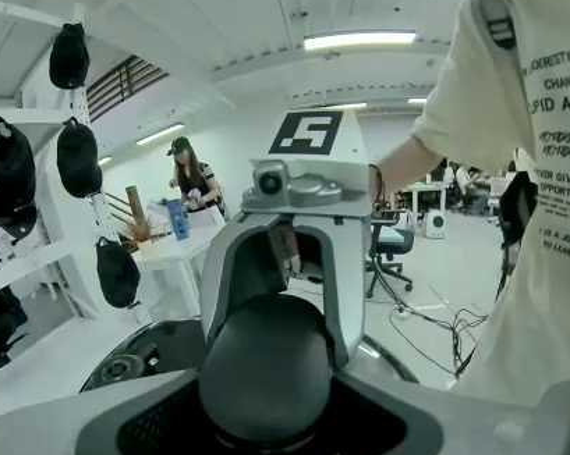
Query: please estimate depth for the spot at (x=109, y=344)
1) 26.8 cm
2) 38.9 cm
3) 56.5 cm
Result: 3) 56.5 cm
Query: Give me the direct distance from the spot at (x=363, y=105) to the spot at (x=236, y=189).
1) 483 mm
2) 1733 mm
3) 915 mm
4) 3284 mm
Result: 4) 3284 mm
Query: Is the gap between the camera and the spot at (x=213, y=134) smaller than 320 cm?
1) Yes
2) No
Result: 2) No
